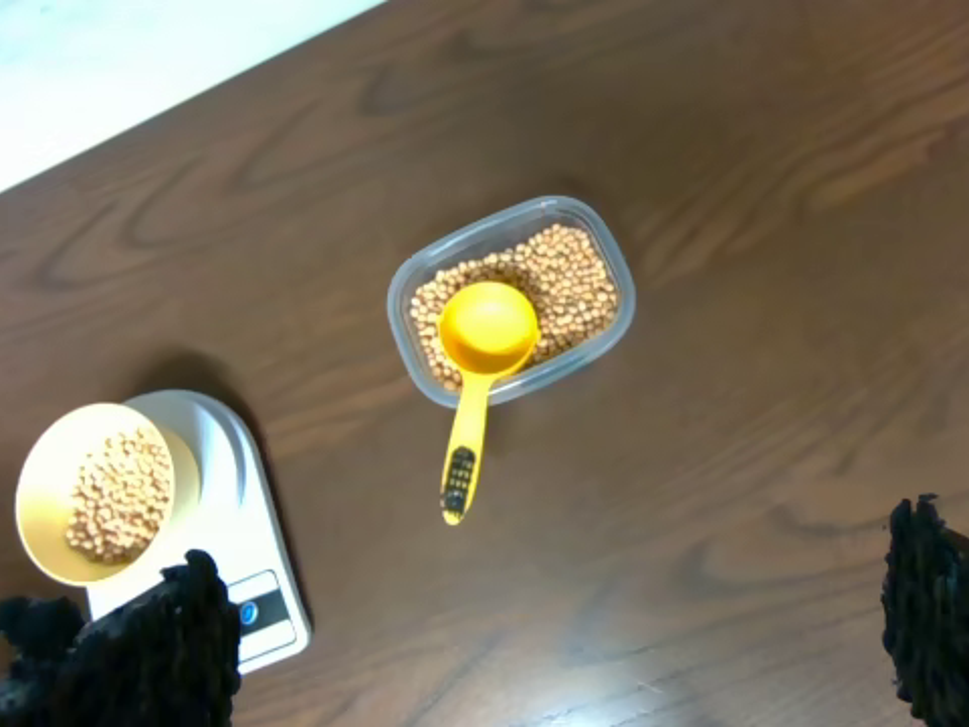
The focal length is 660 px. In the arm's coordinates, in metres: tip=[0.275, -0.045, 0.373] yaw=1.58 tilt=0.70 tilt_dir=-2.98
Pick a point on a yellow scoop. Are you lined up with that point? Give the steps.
Yellow scoop: at (489, 334)
Where the gripper would land if it went straight down: (606, 549)
Offset right in the picture ≈ -0.074 m
Offset up in the picture ≈ 0.141 m
Picture right, in the arm's axes = (cos(yaw), sin(yaw)) = (cos(1.58), sin(1.58)) = (-0.009, 1.000)
Picture up, in the arm's axes = (-sin(yaw), cos(yaw)) = (-1.000, -0.009)
Move = offset right × picture right + offset up × picture up = -0.074 × (-0.009, 1.000) + 0.141 × (-1.000, -0.009) = (-0.140, -0.075) m
Goal = tip + move = (0.275, -0.045) + (-0.140, -0.075) = (0.135, -0.120) m
Distance to move = √((-0.140)² + (-0.075)²) = 0.159 m
Lined up (within 0.02 m)? 0.159 ≥ 0.02, so no
